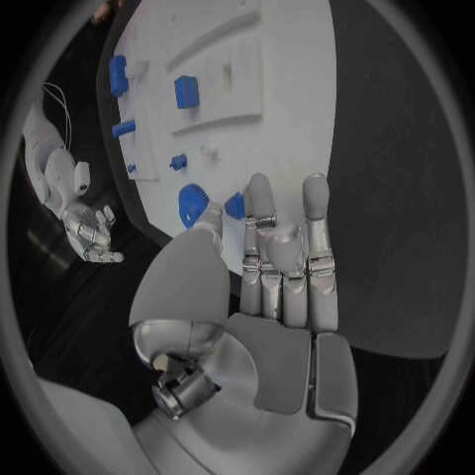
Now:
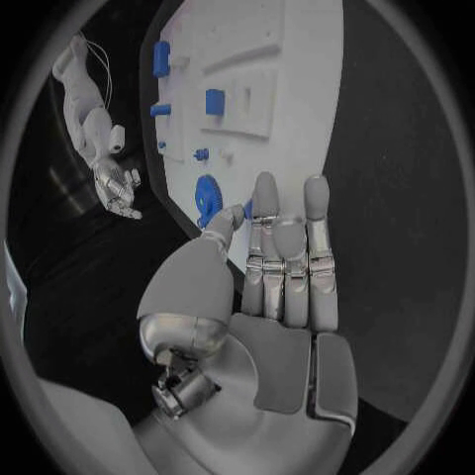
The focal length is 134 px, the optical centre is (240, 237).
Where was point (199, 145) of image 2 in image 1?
[174, 153]
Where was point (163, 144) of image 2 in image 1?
[133, 167]
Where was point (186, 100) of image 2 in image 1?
[151, 107]
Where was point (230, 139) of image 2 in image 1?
[211, 131]
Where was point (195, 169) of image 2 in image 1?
[174, 182]
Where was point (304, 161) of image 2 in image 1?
[308, 132]
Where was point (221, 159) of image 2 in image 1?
[203, 160]
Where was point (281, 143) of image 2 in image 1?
[278, 118]
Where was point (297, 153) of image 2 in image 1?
[299, 125]
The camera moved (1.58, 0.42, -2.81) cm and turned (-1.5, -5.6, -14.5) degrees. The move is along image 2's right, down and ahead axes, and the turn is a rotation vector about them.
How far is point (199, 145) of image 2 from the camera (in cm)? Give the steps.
Same point in image 1: (174, 153)
Lens distortion: too large to triangulate
Depth ~ 17.6 cm
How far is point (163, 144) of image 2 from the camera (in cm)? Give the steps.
Same point in image 1: (133, 167)
Lens distortion: too large to triangulate
Depth ~ 22.0 cm
